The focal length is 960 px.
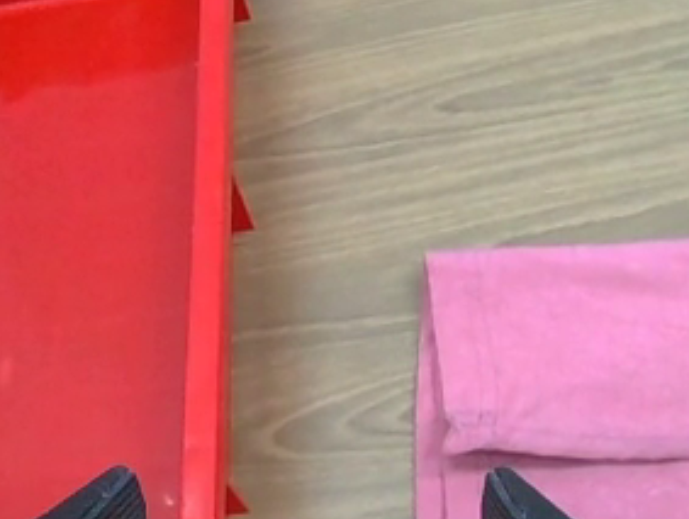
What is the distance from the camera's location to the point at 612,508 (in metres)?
0.368

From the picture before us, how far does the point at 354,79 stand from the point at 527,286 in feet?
0.547

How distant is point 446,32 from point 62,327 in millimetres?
256

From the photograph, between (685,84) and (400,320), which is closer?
(400,320)

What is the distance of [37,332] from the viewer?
0.460m

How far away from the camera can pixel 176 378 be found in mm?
431

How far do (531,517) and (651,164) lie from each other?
1.214 ft

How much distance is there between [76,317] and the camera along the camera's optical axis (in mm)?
461

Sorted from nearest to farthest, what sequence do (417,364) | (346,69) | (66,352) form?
(417,364) < (66,352) < (346,69)

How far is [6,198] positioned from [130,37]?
123mm

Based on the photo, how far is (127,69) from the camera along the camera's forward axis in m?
0.552

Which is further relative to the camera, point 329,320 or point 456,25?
point 456,25

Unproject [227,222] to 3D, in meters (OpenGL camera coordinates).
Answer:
(-0.047, 0.014, -0.390)

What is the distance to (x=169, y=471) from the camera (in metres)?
0.406

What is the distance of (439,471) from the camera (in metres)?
0.389

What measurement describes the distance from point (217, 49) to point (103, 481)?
0.325 meters

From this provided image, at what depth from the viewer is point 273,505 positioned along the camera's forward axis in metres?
0.395

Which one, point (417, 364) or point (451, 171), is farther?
point (451, 171)

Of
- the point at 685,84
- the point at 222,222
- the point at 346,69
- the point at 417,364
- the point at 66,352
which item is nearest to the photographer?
the point at 222,222

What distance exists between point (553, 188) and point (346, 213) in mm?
100

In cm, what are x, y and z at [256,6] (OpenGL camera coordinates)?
(-5.1, 14.5, -57.1)

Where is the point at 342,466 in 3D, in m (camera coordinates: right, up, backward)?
(-0.001, -0.088, -0.399)

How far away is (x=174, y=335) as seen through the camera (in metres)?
0.445
